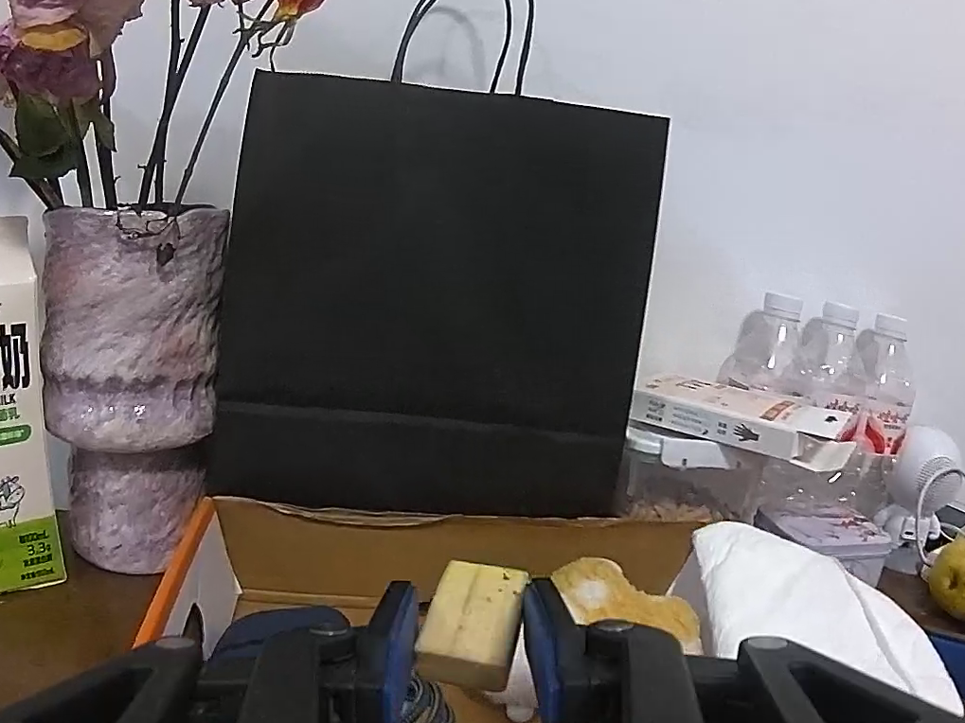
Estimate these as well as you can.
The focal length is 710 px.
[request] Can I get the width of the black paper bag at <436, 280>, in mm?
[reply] Close to 250 millimetres.
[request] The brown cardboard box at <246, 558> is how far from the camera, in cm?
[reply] It's roughly 42 centimetres from the lens.
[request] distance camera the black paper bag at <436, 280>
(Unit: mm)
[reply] It's about 404 millimetres away.
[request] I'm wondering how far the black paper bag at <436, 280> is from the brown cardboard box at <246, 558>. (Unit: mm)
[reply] 205 millimetres or so.
